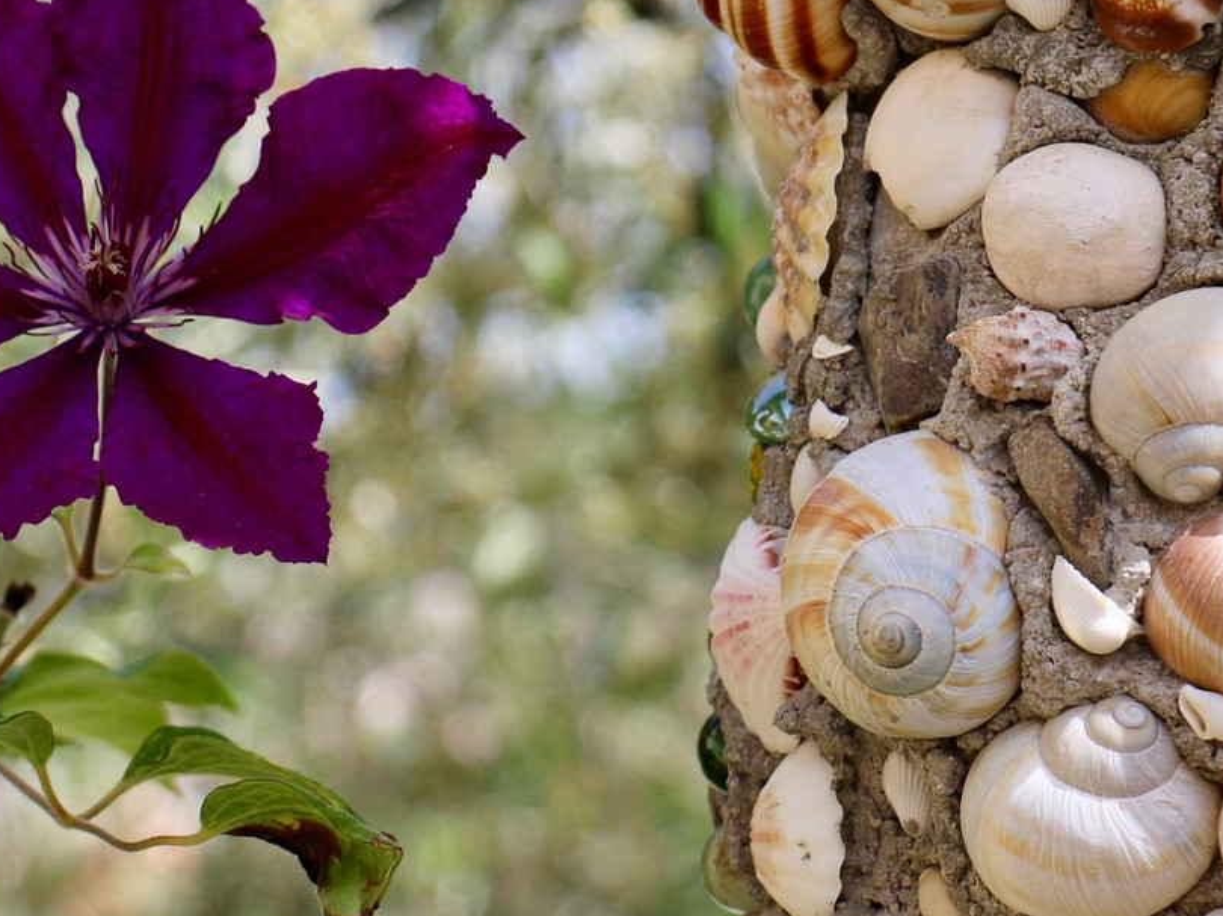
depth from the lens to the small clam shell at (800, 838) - 34 cm.
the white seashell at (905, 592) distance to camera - 32 cm.
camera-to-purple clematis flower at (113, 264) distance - 36 cm.
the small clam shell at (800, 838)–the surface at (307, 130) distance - 13 cm.
